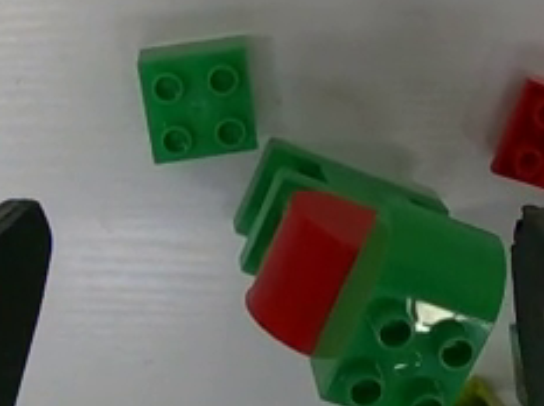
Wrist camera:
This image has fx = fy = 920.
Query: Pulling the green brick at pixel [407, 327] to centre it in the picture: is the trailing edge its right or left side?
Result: right
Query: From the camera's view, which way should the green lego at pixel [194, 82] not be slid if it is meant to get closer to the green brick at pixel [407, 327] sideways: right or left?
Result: left
